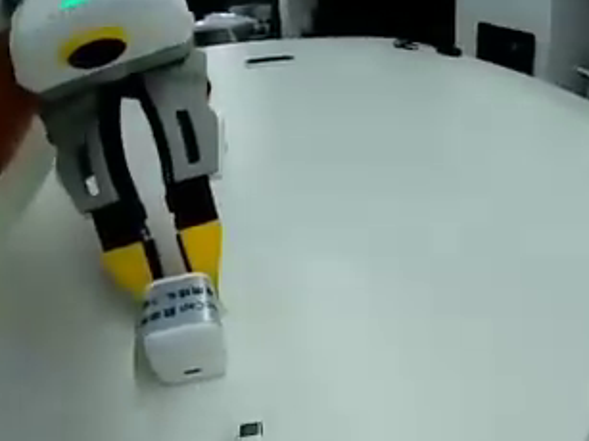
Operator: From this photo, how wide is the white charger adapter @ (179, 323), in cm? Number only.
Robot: 3.4
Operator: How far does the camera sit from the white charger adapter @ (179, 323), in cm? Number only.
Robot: 16.7
